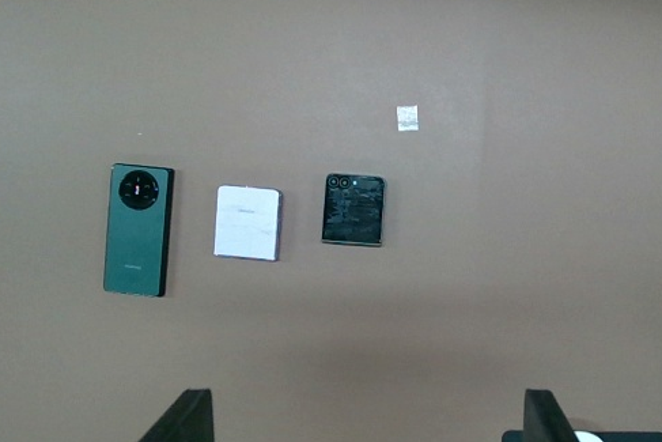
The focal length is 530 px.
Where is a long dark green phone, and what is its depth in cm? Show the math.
Location: (140, 197)
Opposite edges: (133, 294), (143, 166)
Size in pixels = √((143 − 133)² + (294 − 166)²) = 128 px
True size ≈ 15.7 cm
Depth = focal length × true size / size in pixels = 530 × 15.7 / 128 = 65.0 cm
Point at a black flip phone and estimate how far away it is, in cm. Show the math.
Location: (354, 196)
Opposite edges: (351, 243), (356, 175)
Size in pixels = √((356 − 351)² + (243 − 175)²) = 68 px
True size ≈ 8.2 cm
Depth = focal length × true size / size in pixels = 530 × 8.2 / 68 = 63.9 cm
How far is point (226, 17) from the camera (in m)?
0.630
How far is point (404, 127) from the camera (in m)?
0.637
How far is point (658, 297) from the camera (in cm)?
64.6
